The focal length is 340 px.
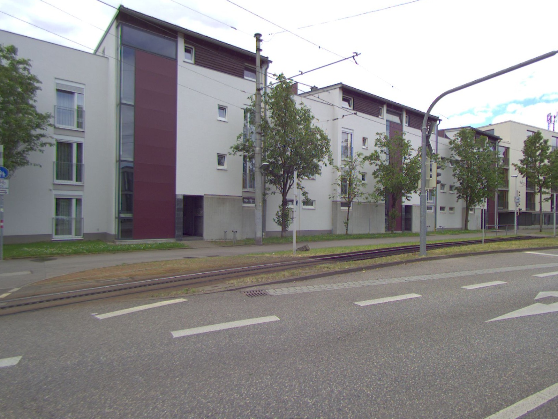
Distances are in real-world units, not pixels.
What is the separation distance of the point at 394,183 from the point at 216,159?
1336 cm

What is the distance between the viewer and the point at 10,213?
17.0 metres

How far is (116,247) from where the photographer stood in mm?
15224

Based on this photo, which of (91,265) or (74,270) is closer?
(74,270)

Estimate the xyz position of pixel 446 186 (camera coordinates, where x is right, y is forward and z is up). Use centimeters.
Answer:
(1820, 3613, 233)

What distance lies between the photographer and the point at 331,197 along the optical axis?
1024 inches

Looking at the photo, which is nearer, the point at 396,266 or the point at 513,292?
the point at 513,292

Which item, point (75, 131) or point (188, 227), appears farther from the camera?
point (188, 227)

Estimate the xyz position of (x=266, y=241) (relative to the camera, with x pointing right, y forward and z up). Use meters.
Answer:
(-0.67, 18.76, -1.69)

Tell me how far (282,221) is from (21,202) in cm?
1308

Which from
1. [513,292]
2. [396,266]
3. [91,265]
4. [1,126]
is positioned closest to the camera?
[513,292]

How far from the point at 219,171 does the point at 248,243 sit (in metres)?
4.82

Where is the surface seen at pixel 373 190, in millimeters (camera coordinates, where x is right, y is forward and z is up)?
(7920, 28311, 1570)

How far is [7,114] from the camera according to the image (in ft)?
46.5

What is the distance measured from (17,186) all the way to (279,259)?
46.0 feet

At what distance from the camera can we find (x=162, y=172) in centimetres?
1850

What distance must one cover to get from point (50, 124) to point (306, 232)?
15.5 meters

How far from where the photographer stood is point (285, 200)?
824 inches

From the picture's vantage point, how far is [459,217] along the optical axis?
124 ft

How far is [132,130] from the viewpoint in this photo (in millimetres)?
17623

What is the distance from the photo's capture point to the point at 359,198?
27294 mm

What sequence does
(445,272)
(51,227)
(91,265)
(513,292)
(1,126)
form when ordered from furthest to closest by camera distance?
(51,227) → (1,126) → (91,265) → (445,272) → (513,292)

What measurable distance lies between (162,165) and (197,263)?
943 centimetres
